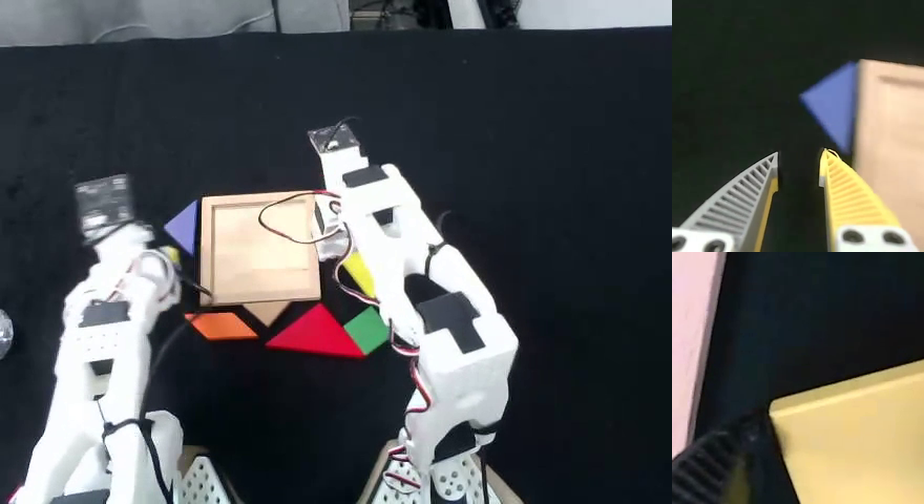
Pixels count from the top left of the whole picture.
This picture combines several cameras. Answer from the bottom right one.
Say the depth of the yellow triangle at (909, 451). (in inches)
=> 4.6 inches
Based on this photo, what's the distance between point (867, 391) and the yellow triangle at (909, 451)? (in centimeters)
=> 2.0 centimeters
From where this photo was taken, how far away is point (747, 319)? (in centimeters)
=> 11.3 centimeters
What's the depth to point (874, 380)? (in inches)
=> 4.3 inches
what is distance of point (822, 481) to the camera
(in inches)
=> 4.8 inches
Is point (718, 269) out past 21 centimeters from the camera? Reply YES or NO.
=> NO
